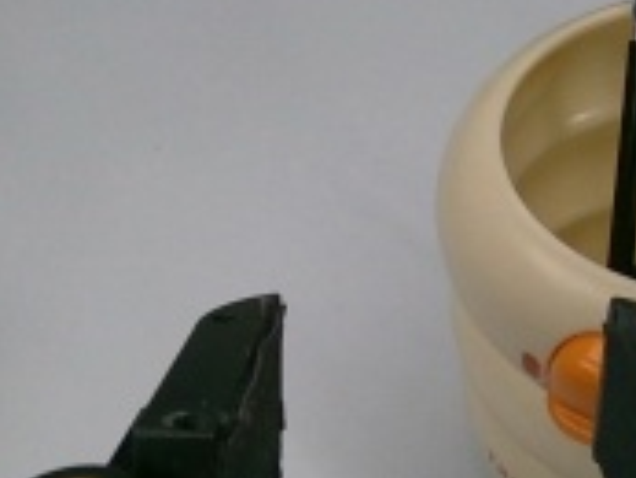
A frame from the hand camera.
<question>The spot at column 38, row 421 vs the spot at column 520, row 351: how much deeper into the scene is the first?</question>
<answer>Around 12.0 cm.</answer>
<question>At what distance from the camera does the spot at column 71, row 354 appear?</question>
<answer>Around 27.1 cm.</answer>
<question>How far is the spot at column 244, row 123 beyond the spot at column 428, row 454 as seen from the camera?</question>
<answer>Around 11.5 cm.</answer>
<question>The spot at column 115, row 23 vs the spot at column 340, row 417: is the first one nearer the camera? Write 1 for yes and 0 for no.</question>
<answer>0</answer>
